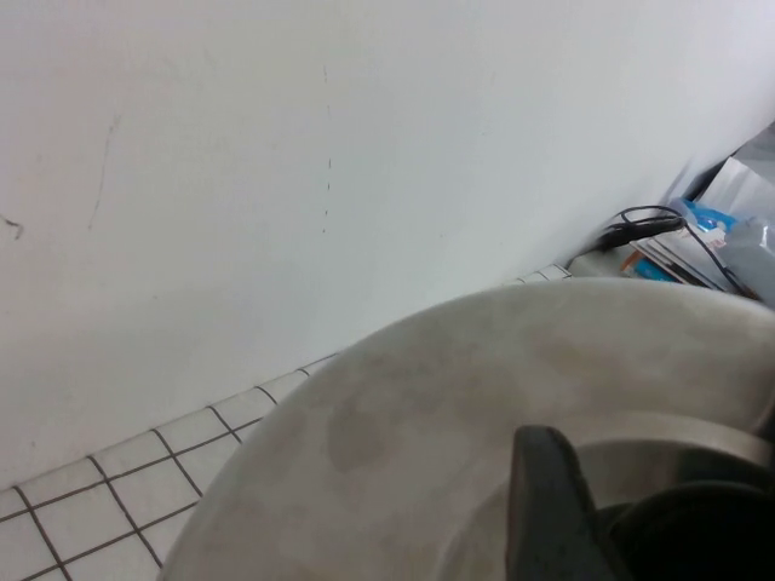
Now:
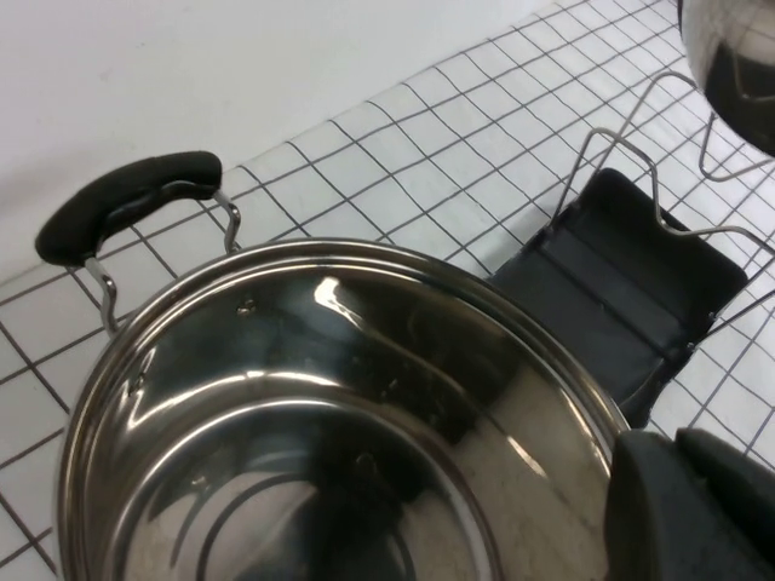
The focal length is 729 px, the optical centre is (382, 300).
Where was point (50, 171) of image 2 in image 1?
out of view
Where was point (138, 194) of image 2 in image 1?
out of view
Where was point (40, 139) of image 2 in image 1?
out of view
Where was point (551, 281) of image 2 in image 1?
out of view
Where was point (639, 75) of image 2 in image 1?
hidden
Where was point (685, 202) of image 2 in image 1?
hidden
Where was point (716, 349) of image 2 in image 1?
out of view
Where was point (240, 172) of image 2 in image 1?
[91, 461]
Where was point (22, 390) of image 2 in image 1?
out of view
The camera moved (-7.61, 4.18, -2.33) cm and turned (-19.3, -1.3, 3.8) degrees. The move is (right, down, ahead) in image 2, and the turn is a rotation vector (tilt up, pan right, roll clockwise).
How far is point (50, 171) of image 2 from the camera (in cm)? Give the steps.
Match in image 1: out of view, so can't triangulate
Depth by eye: about 40.2 cm
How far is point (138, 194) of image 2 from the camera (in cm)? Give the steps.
Match in image 1: out of view, so can't triangulate
Depth by eye: about 27.4 cm
